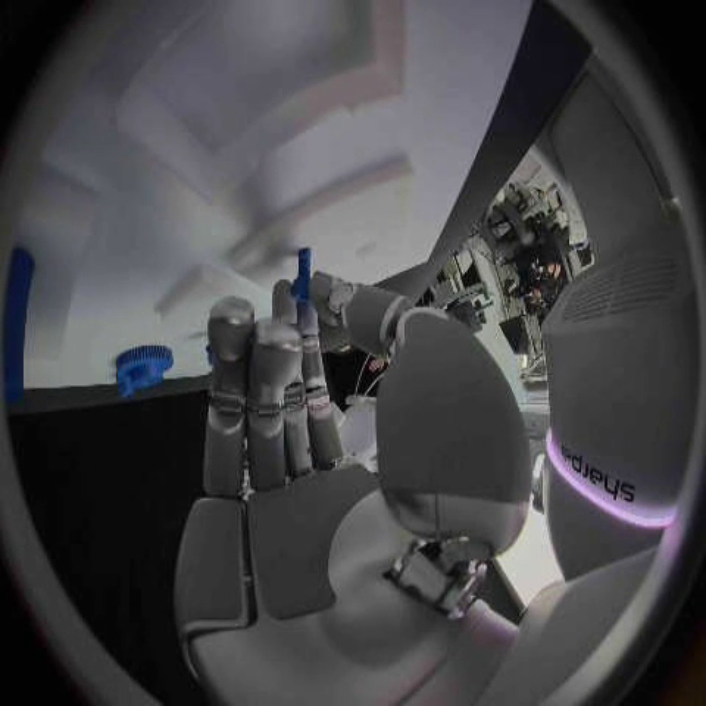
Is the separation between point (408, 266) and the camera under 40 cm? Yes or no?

Yes

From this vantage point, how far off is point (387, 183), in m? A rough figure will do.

0.09 m

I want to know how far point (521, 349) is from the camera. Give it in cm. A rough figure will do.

220 cm

